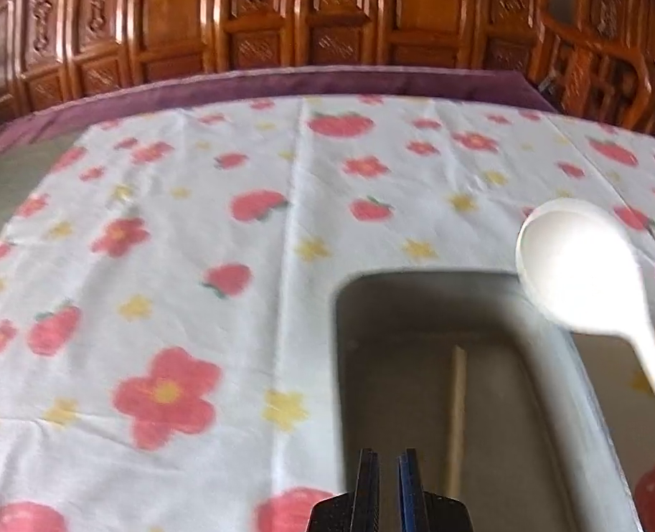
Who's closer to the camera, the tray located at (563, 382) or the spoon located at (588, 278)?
spoon
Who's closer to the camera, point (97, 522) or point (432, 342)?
point (97, 522)
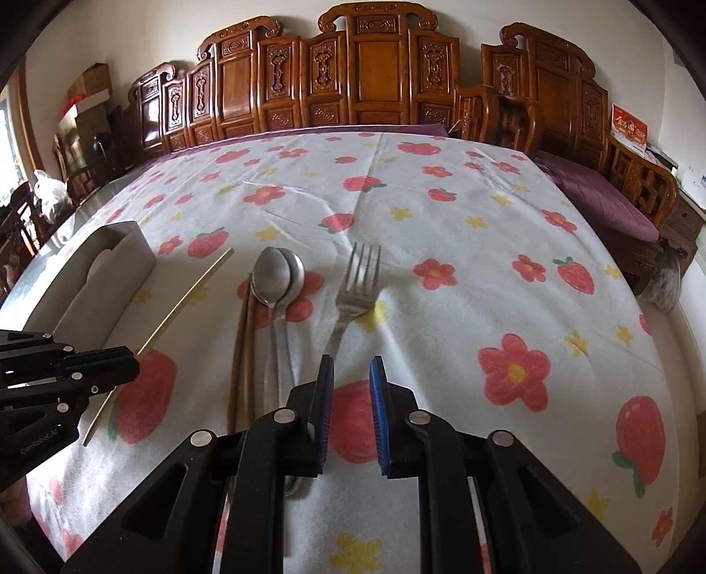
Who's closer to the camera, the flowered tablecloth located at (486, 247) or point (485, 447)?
point (485, 447)
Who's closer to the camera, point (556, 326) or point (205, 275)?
point (556, 326)
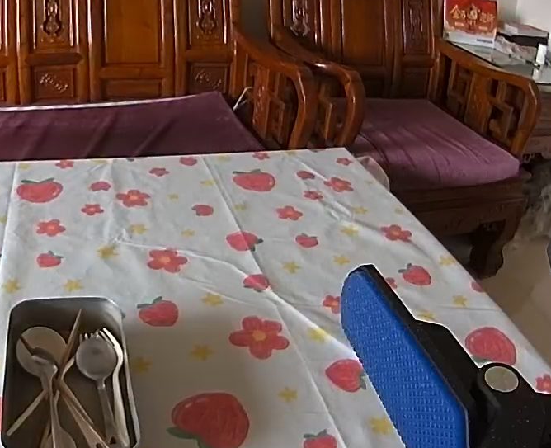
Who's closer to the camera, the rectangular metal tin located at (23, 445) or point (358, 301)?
point (358, 301)
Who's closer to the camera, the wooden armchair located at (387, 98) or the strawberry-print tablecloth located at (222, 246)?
strawberry-print tablecloth
